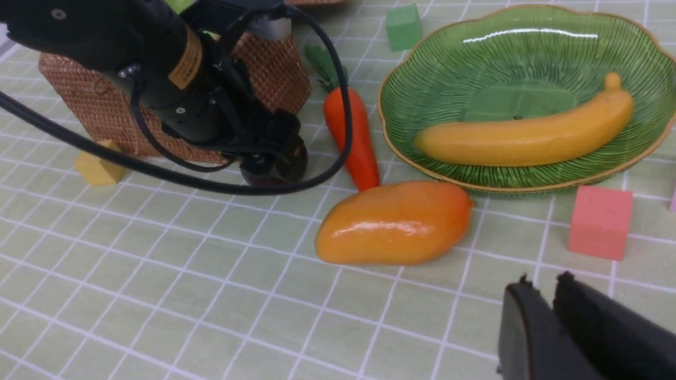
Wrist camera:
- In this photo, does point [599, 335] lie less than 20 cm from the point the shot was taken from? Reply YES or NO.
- YES.
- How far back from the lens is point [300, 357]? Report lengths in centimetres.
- Point [300, 357] sits about 37.1 cm away.
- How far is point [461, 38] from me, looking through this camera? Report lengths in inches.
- Roughly 20.6 in.
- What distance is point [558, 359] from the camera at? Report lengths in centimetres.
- Looks like 8.2 cm.
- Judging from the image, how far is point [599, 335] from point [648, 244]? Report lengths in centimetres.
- Roughly 32.1 cm.
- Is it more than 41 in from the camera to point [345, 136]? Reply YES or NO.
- NO.
